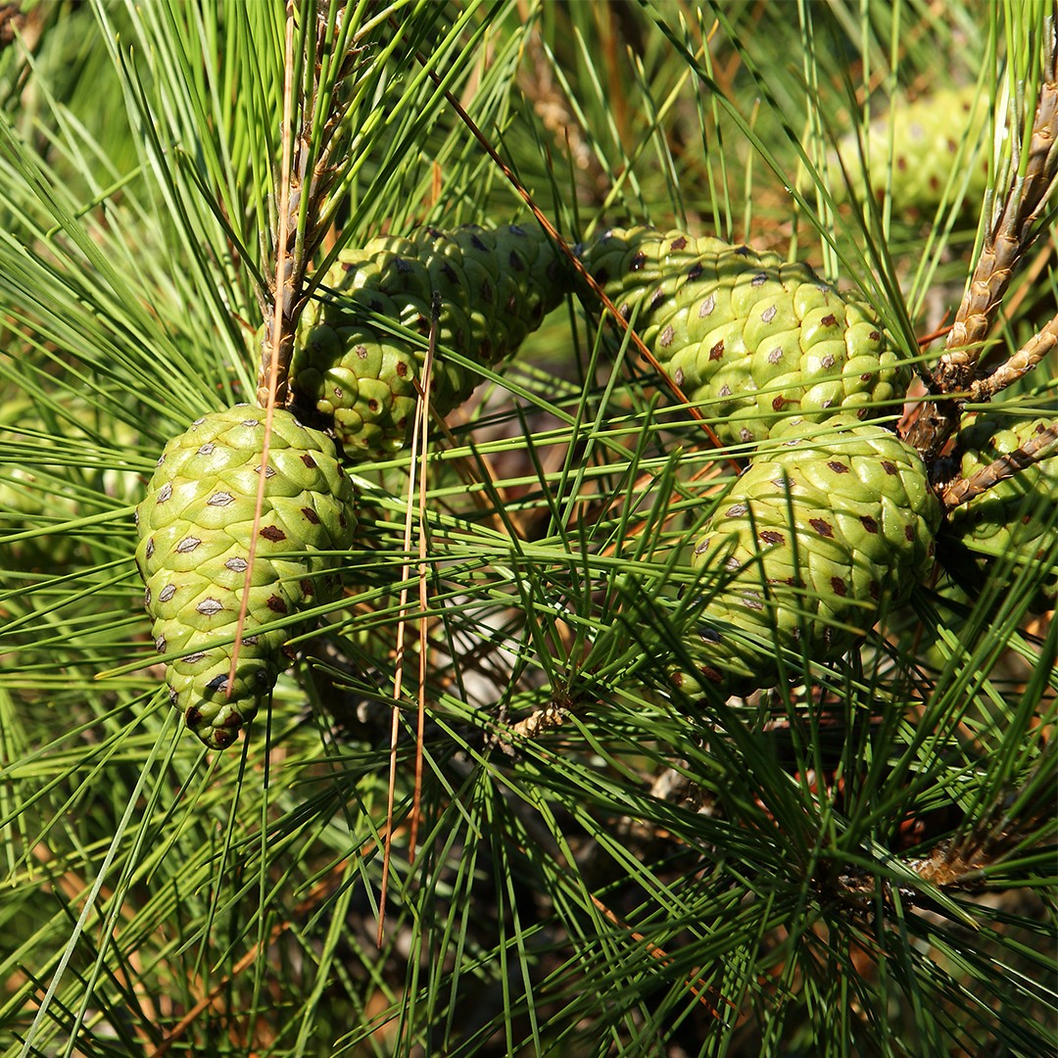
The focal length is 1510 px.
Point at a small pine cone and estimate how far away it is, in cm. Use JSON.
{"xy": [218, 556], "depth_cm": 36.2}
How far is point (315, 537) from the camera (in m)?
0.372
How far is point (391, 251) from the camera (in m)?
0.418
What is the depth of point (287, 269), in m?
0.378
